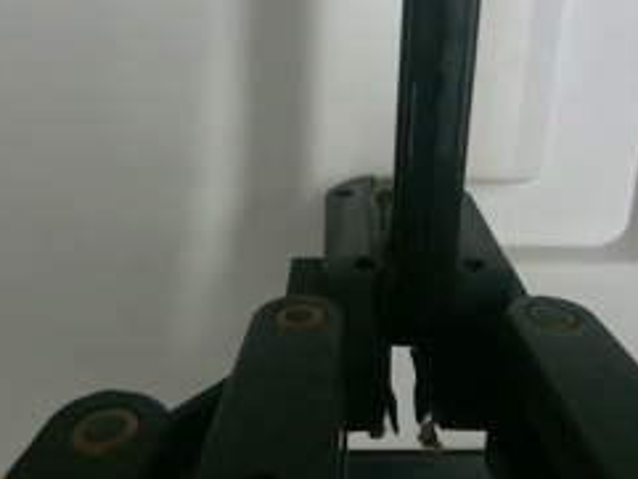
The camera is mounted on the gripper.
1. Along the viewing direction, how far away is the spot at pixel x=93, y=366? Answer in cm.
17.9
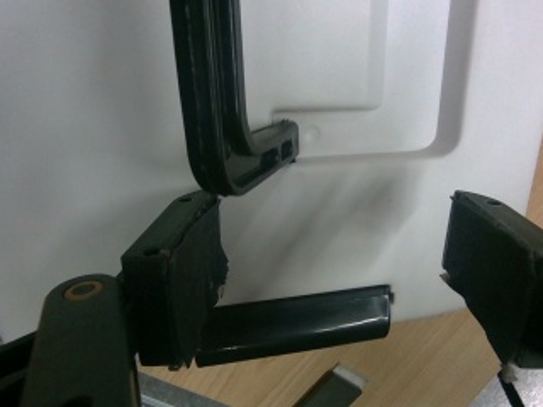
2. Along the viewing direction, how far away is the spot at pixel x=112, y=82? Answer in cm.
9.9
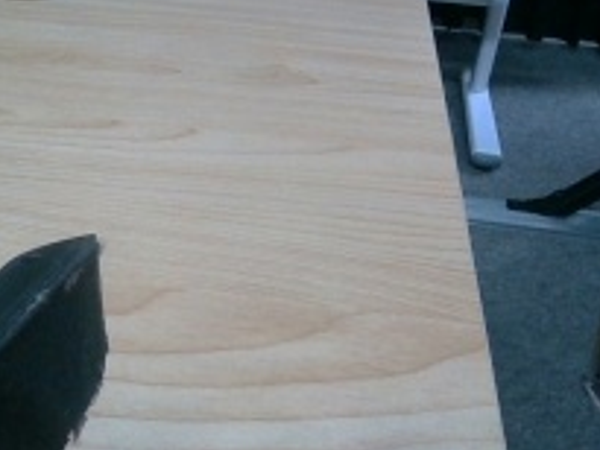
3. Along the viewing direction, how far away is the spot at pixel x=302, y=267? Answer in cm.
19.9
